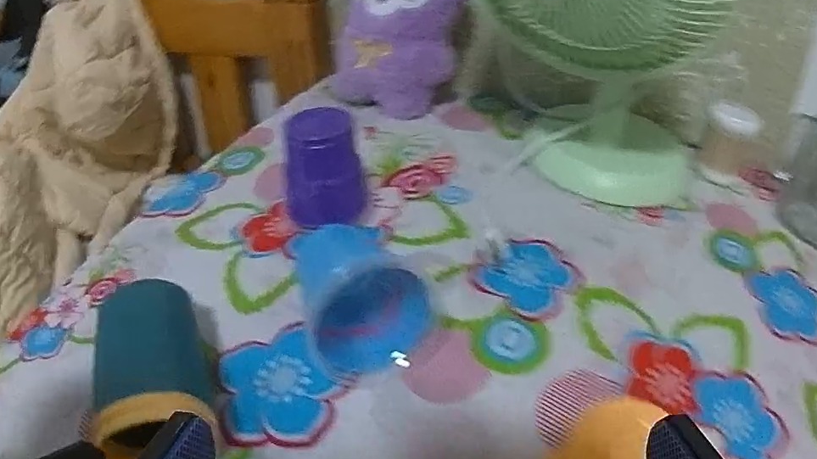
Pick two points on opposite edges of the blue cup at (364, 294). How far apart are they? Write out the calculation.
Actual span: about 6.7 cm
Endpoints: (305, 313), (420, 277)
Span in pixels = sqrt((420 - 305)^2 + (313 - 277)^2) = 121 px
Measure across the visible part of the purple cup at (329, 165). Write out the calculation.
Actual span: about 5.5 cm
Endpoints: (285, 172), (360, 161)
Span in pixels = sqrt((360 - 285)^2 + (172 - 161)^2) = 76 px
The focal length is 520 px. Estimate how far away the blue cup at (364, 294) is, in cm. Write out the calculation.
Depth = focal length * actual span / span in pixels = 520 * 6.7 / 121 = 28.8 cm
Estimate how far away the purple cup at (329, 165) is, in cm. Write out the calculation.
Depth = focal length * actual span / span in pixels = 520 * 5.5 / 76 = 37.6 cm
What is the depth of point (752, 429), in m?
0.263
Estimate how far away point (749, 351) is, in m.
0.309
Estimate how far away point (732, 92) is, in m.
0.477
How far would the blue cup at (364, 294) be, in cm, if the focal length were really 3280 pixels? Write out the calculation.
Depth = focal length * actual span / span in pixels = 3280 * 6.7 / 121 = 181.6 cm
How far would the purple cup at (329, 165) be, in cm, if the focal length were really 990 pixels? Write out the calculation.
Depth = focal length * actual span / span in pixels = 990 * 5.5 / 76 = 71.6 cm
